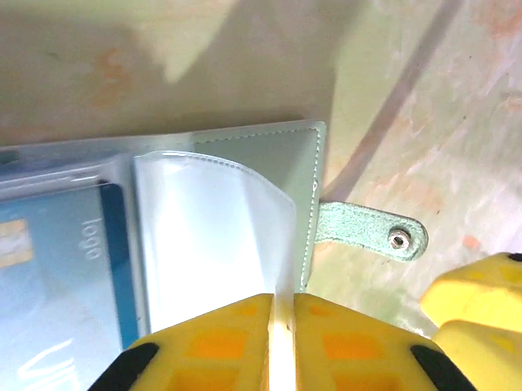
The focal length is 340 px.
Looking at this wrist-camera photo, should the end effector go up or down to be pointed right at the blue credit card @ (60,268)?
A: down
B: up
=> B
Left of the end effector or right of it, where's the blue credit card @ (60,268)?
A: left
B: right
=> A
